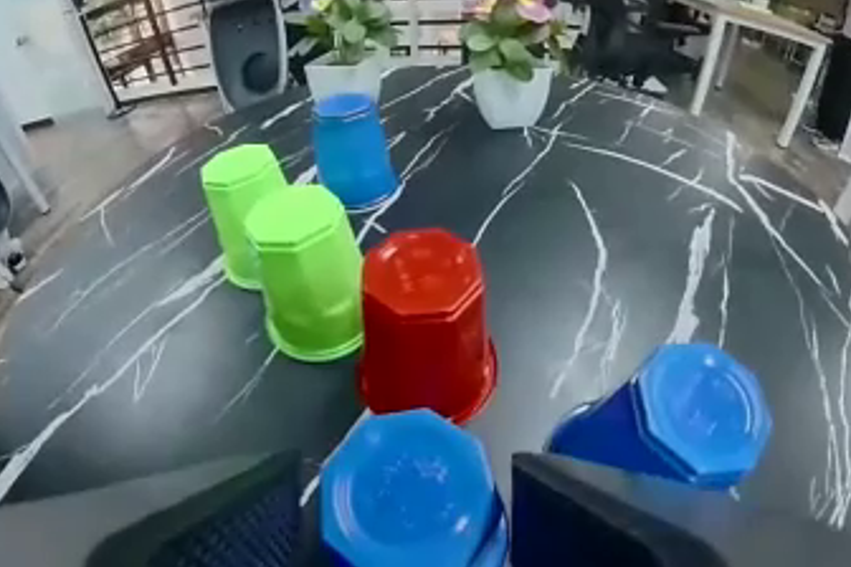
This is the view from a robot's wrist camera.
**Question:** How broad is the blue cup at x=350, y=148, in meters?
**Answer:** 0.055 meters.

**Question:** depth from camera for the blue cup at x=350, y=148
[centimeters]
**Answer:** 27.8 centimeters.

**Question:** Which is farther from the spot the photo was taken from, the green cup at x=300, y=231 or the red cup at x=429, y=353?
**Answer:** The green cup.

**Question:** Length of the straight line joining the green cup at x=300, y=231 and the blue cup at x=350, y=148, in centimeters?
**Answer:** 13.2 centimeters.

